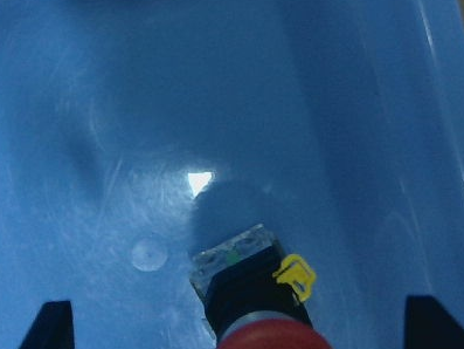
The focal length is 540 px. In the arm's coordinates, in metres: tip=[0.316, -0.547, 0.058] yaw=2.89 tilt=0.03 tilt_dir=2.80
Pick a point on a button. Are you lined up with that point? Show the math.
Button: pixel (265, 326)
Spot straight below the gripper: (234, 310)
Gap right in the image ≈ 0.008 m
Gap up in the image ≈ 0.001 m
Image right, in the arm's axes = (cos(yaw), sin(yaw)) = (cos(2.89), sin(2.89)) = (-0.969, 0.249)
Image up, in the arm's axes = (-sin(yaw), cos(yaw)) = (-0.249, -0.969)
Move = gap right · image right + gap up · image up = 0.008 · (-0.969, 0.249) + 0.001 · (-0.249, -0.969) = (-0.008, 0.001) m
Target = tip + move = (0.316, -0.547) + (-0.008, 0.001) = (0.308, -0.546) m
Distance to move = √((-0.008)² + 0.001²) = 0.008 m
Lined up (within 0.02 m)? 0.008 < 0.02, so yes
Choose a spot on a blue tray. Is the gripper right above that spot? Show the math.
Blue tray: pixel (50, 67)
Spot straight below the gripper: (234, 310)
Gap right in the image ≈ -0.063 m
Gap up in the image ≈ 0.072 m
Image right, in the arm's axes = (cos(yaw), sin(yaw)) = (cos(2.89), sin(2.89)) = (-0.969, 0.249)
Image up, in the arm's axes = (-sin(yaw), cos(yaw)) = (-0.249, -0.969)
Move = gap right · image right + gap up · image up = -0.063 · (-0.969, 0.249) + 0.072 · (-0.249, -0.969) = (0.043, -0.085) m
Target = tip + move = (0.316, -0.547) + (0.043, -0.085) = (0.359, -0.632) m
Distance to move = √(0.043² + (-0.085)²) = 0.095 m
Lined up (within 0.02 m)? 0.095 ≥ 0.02, so no
